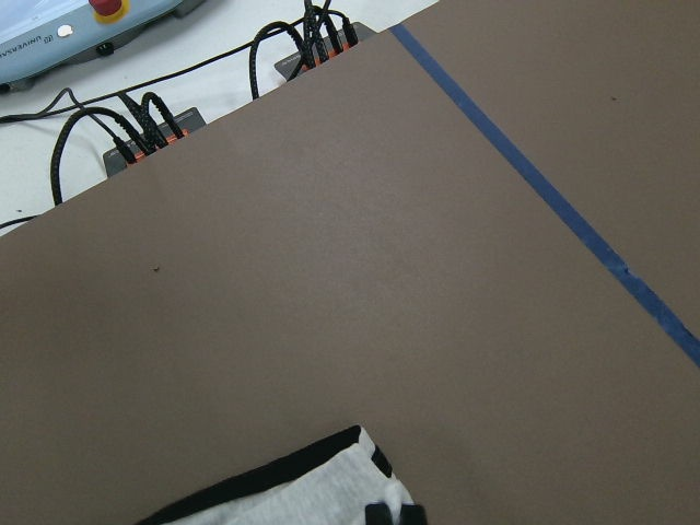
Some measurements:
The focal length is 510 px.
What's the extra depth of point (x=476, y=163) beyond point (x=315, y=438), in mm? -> 57 mm.
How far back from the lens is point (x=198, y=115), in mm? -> 450 mm.
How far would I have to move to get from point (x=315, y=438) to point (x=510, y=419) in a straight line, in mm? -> 94 mm.
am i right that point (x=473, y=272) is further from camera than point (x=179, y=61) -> No.
